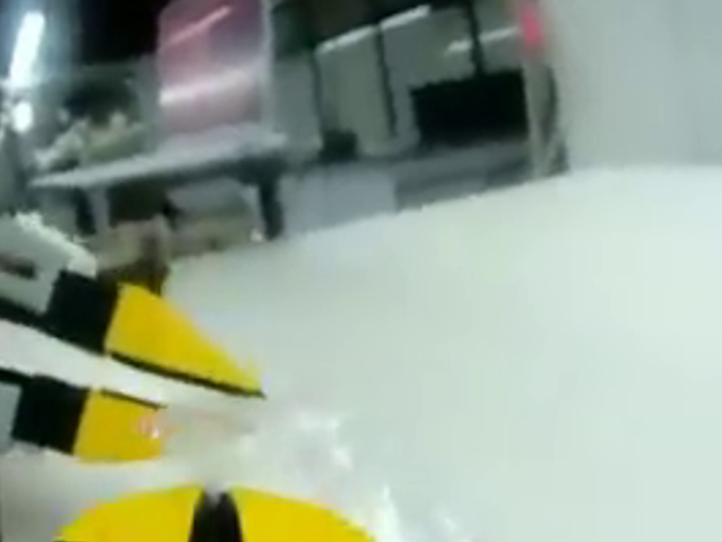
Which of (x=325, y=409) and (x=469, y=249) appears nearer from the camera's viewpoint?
(x=325, y=409)

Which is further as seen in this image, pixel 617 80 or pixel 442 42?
pixel 442 42

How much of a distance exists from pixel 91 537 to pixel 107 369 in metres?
0.275

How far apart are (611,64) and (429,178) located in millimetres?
1099

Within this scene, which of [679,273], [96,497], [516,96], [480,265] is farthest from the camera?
[516,96]

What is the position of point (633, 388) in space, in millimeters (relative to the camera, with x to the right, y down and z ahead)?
(131, 55, 247)

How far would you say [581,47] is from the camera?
2545 mm

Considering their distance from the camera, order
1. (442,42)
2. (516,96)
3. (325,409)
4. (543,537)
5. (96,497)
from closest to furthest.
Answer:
(543,537), (96,497), (325,409), (516,96), (442,42)

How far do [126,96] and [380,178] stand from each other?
2609 mm

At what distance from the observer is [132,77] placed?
12.868 feet

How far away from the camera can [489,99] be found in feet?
9.872

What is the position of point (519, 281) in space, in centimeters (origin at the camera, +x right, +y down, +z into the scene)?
(12.5, 1.0, 44.2)

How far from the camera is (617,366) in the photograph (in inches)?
10.68

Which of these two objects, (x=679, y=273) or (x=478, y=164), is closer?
(x=679, y=273)

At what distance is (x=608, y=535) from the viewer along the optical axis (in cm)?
15.7

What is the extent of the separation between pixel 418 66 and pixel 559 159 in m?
1.436

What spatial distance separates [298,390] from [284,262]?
31.9cm

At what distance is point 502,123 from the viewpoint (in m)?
2.965

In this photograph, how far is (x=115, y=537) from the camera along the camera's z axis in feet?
0.260

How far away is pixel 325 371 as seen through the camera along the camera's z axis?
313 mm

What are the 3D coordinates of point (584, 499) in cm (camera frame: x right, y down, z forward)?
(8.0, 7.7, 17.7)

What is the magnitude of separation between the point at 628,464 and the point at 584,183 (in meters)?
0.869

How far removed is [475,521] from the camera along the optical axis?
0.575 ft
